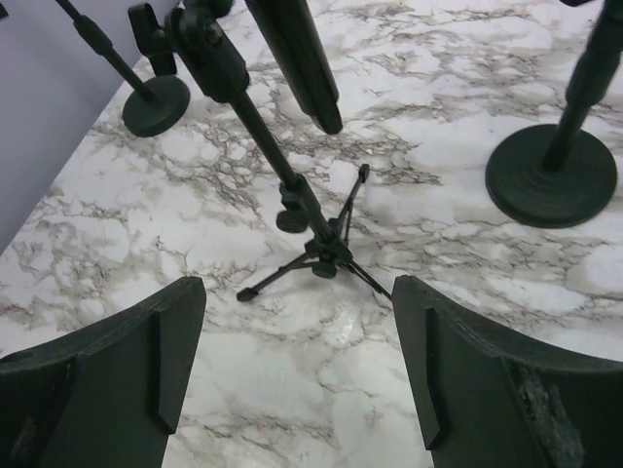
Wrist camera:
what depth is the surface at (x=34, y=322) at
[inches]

Approx. 18.7 in.

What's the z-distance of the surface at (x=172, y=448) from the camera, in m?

Approx. 0.361 m.

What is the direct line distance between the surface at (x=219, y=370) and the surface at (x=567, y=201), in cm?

Approx. 36.2 cm.

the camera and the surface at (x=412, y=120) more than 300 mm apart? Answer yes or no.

Yes.

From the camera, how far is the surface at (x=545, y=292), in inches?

Approx. 12.8 in.

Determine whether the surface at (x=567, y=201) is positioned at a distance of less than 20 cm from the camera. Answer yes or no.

No.

